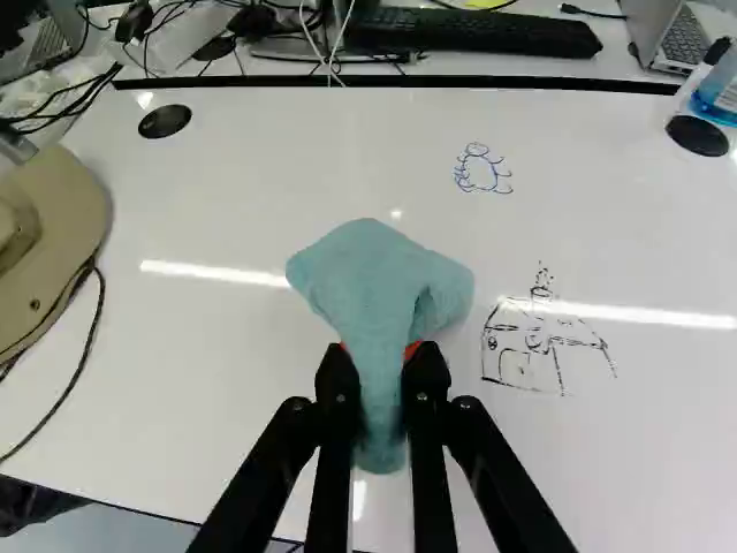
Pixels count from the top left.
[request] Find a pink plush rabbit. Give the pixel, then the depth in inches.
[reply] Not in view.
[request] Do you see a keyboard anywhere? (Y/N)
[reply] Y.
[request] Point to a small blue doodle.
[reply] 483,172
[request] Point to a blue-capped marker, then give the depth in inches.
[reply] Not in this picture.
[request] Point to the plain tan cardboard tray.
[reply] No plain tan cardboard tray visible.
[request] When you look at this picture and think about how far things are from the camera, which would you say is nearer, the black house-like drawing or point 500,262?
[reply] black house-like drawing
